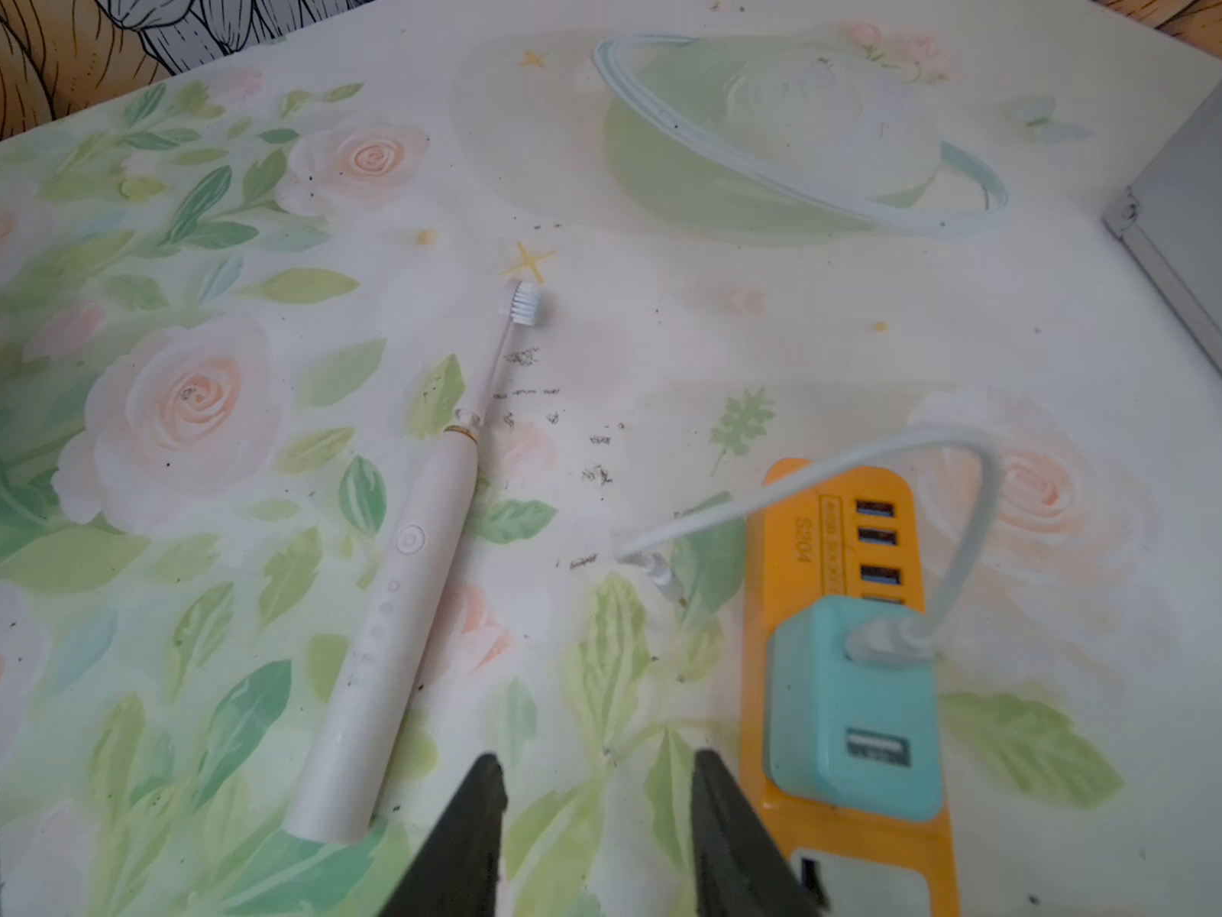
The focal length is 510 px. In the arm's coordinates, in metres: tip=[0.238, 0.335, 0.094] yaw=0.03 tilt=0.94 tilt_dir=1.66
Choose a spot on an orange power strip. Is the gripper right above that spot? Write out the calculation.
Orange power strip: pixel (809, 549)
Spot straight below the gripper: (617, 767)
Offset right in the image ≈ 0.064 m
Offset up in the image ≈ 0.059 m
Image right, in the arm's axes = (cos(yaw), sin(yaw)) = (cos(0.03), sin(0.03)) = (1.000, 0.030)
Image up, in the arm's axes = (-sin(yaw), cos(yaw)) = (-0.030, 1.000)
Move = offset right × image right + offset up × image up = 0.064 × (1.000, 0.030) + 0.059 × (-0.030, 1.000) = (0.062, 0.061) m
Target = tip + move = (0.238, 0.335) + (0.062, 0.061) = (0.300, 0.396) m
Length of the move = √(0.062² + 0.061²) = 0.087 m
Lined up (within 0.02 m)? 0.087 ≥ 0.02, so no
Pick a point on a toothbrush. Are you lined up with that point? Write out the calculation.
Toothbrush: pixel (341, 781)
Spot straight below the gripper: (617, 767)
Offset right in the image ≈ -0.085 m
Offset up in the image ≈ -0.003 m
Image right, in the arm's axes = (cos(yaw), sin(yaw)) = (cos(0.03), sin(0.03)) = (1.000, 0.030)
Image up, in the arm's axes = (-sin(yaw), cos(yaw)) = (-0.030, 1.000)
Move = offset right × image right + offset up × image up = -0.085 × (1.000, 0.030) + (-0.003) × (-0.030, 1.000) = (-0.085, -0.006) m
Target = tip + move = (0.238, 0.335) + (-0.085, -0.006) = (0.153, 0.329) m
Length of the move = √((-0.085)² + (-0.006)²) = 0.085 m
Lined up (within 0.02 m)? 0.085 ≥ 0.02, so no
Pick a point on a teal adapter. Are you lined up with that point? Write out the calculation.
Teal adapter: pixel (849, 714)
Spot straight below the gripper: (617, 767)
Offset right in the image ≈ 0.051 m
Offset up in the image ≈ 0.010 m
Image right, in the arm's axes = (cos(yaw), sin(yaw)) = (cos(0.03), sin(0.03)) = (1.000, 0.030)
Image up, in the arm's axes = (-sin(yaw), cos(yaw)) = (-0.030, 1.000)
Move = offset right × image right + offset up × image up = 0.051 × (1.000, 0.030) + 0.010 × (-0.030, 1.000) = (0.051, 0.012) m
Target = tip + move = (0.238, 0.335) + (0.051, 0.012) = (0.289, 0.347) m
Length of the move = √(0.051² + 0.012²) = 0.052 m
Lined up (within 0.02 m)? 0.052 ≥ 0.02, so no
